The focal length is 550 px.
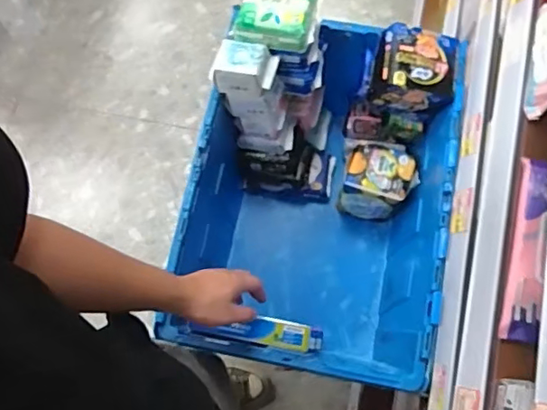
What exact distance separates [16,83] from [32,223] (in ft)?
4.967

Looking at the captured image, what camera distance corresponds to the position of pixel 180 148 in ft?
5.759

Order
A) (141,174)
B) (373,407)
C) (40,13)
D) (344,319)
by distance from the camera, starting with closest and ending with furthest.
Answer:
(344,319) → (373,407) → (141,174) → (40,13)

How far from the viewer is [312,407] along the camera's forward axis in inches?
60.51

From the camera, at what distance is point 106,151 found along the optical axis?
175.6 centimetres

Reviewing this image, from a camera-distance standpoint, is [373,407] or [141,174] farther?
[141,174]

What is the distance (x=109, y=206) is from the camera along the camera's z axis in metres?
1.689

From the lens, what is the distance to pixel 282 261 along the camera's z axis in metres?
1.164

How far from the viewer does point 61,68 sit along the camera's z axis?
73.34 inches

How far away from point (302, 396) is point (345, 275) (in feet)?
1.888

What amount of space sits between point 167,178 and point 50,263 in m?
1.204

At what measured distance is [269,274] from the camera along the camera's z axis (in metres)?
1.160

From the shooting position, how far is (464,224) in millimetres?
841

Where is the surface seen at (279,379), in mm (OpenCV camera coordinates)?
(17, 501, 1588)

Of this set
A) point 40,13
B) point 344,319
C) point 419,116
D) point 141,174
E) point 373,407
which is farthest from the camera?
point 40,13

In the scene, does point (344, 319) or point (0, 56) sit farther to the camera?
point (0, 56)

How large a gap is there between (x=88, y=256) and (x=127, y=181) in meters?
1.185

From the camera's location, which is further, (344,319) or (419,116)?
(344,319)

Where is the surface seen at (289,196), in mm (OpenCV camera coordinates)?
(33, -18, 1165)

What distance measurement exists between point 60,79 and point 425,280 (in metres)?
1.475

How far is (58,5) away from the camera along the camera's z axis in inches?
76.05

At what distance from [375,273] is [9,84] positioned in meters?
1.399

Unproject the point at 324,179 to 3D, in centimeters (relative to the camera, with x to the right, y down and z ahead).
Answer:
(10.8, -5.5, 117.3)
